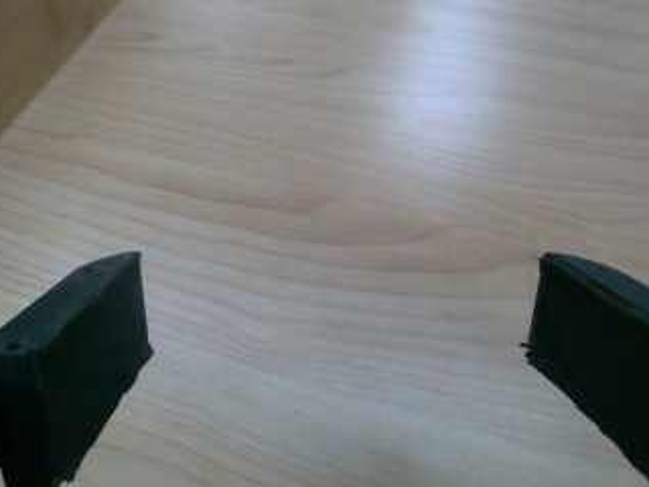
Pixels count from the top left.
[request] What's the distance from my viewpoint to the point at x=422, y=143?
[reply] 0.228 m.
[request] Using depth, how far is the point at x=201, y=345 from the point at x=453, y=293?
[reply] 0.101 m.
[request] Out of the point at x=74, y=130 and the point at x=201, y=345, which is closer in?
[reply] The point at x=201, y=345.
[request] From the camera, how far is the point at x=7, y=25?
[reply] 0.206 m.
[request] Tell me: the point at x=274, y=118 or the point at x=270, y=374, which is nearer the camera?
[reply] The point at x=270, y=374.
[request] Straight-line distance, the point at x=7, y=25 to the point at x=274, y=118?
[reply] 0.138 m.
